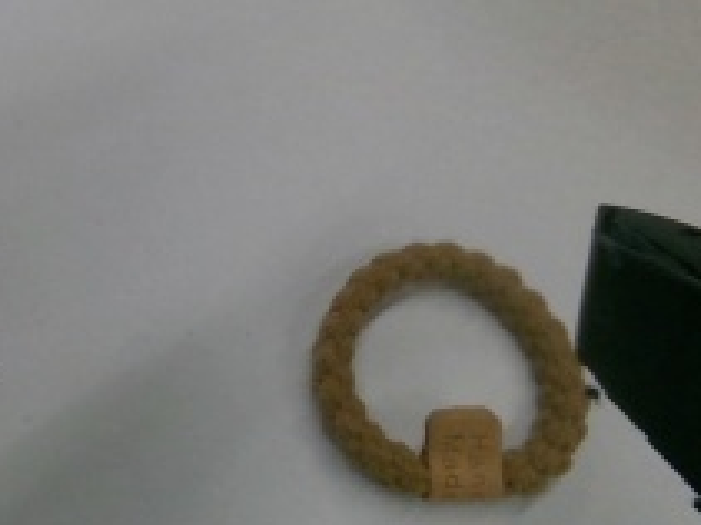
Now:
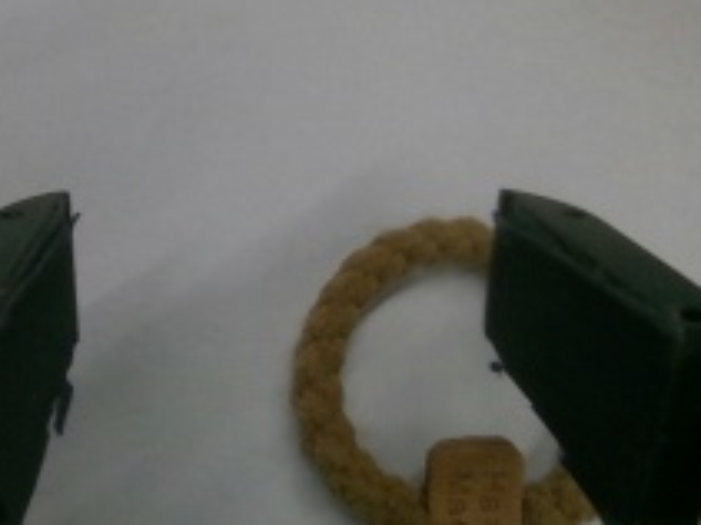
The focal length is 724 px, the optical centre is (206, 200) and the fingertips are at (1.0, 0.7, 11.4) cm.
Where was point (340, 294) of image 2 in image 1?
[348, 301]
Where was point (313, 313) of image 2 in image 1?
[327, 316]
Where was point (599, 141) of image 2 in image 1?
[548, 182]
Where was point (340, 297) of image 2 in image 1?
[348, 304]
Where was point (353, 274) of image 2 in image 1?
[358, 285]
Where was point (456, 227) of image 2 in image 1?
[437, 249]
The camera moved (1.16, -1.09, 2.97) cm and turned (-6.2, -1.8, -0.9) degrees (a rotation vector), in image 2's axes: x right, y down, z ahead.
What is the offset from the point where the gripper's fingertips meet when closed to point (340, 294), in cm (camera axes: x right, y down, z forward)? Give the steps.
Match in image 1: (348, 301)
Lens distortion: small
With the camera's turn undone = (348, 301) rotated by (6.2, 1.8, 0.9) degrees = (369, 225)
Parallax in y = 225 - 294 = -69 px
Pixels from centre = 225 - 200 = 25 px
Depth = (focal length * move down - pixels from centre * move ahead) / parallax = (724 * (-1.09) - 25 * 2.97) / (-69) = (-789.16 - 74.25) / (-69) = -863.41 / (-69) = 12.5 cm
Right of the camera = (x - centre x) * depth / focal length = (340 - 206) * 12.5 / 724 = 2.3 cm
Down from the camera = (y - centre y) * depth / focal length = (294 - 200) * 12.5 / 724 = 1.6 cm
From the fingertips = (right, down, depth) - fingertips = (2.3, 1.6, 12.5) - (1.0, 0.7, 11.4) = (1.3, 0.9, 1.1) cm
Between the fingers? maybe
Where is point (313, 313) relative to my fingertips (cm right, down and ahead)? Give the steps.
Match in image 1: (327, 316)
Lens distortion: small
With the camera's turn undone = (327, 316) rotated by (6.2, 1.8, 0.9) degrees = (348, 239)
Parallax in y = 239 - 313 = -74 px
Pixels from centre = 239 - 200 = 39 px
Depth = (focal length * move down - pixels from centre * move ahead) / parallax = (724 * (-1.09) - 39 * 2.97) / (-74) = (-789.16 - 115.83) / (-74) = -904.99 / (-74) = 12.2 cm
Right of the camera = (x - centre x) * depth / focal length = (313 - 206) * 12.2 / 724 = 1.8 cm
Down from the camera = (y - centre y) * depth / focal length = (313 - 200) * 12.2 / 724 = 1.9 cm
From the fingertips = (right, down, depth) - fingertips = (1.8, 1.9, 12.2) - (1.0, 0.7, 11.4) = (0.8, 1.2, 0.8) cm
Between the fingers? maybe
